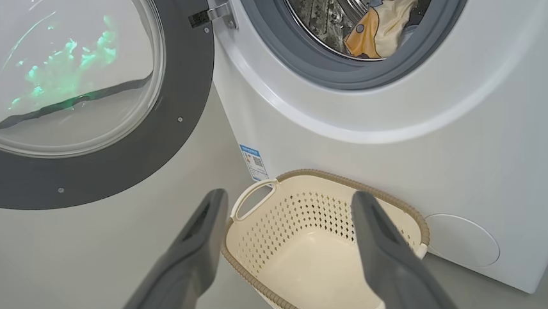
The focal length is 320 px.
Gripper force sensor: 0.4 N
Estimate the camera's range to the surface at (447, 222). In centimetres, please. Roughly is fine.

about 42 centimetres

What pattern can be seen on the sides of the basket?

The basket's sides are covered with rows of small holes.

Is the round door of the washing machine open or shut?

Open

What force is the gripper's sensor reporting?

The gripper's sensor is reporting a force of 0.4 N.

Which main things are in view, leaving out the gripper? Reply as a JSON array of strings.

["washing machine", "washing machine door", "laundry basket", "fabric items in the drum", "blue and white label"]

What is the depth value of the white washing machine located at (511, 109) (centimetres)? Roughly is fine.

about 28 centimetres

